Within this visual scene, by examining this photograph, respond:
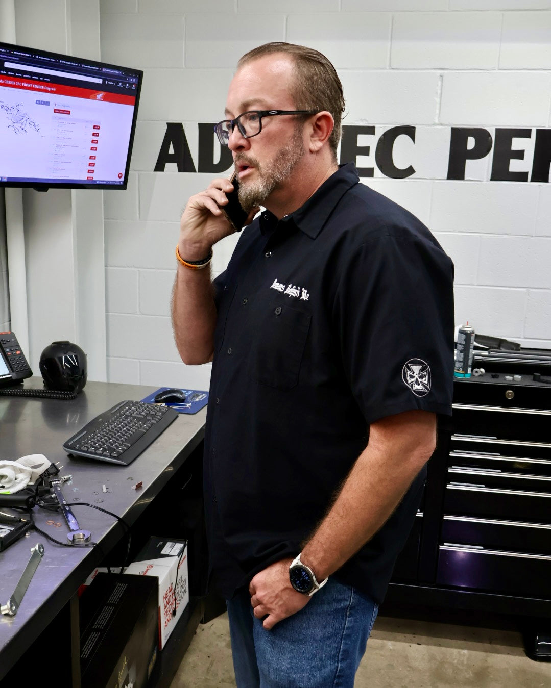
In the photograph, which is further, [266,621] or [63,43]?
[63,43]

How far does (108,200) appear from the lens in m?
2.84

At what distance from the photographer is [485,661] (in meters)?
2.26

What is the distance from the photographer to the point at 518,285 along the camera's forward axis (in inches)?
104

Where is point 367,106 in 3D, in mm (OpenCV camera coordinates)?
(384, -993, 2594)

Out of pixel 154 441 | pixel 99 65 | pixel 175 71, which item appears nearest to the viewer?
pixel 154 441

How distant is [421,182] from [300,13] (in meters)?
0.86

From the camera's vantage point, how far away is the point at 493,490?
2.27 m

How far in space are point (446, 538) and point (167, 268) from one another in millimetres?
1659

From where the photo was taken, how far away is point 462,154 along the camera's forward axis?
101 inches

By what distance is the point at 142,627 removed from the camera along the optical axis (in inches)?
66.7

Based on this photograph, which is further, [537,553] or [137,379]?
[137,379]

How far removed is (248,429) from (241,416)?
3cm

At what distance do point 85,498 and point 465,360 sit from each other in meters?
1.44

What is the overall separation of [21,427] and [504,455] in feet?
5.41

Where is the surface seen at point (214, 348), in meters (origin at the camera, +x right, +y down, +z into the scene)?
(-0.14, 0.01, 1.39)

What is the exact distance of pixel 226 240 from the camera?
282 centimetres

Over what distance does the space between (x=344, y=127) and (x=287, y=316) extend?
177 cm

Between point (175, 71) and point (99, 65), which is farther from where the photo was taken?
point (175, 71)

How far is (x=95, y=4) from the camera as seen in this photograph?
262 cm

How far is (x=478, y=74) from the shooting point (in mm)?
2496

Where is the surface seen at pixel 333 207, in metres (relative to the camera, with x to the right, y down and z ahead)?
(0.11, -0.25, 1.14)

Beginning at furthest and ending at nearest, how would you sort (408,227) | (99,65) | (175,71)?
(175,71) > (99,65) > (408,227)
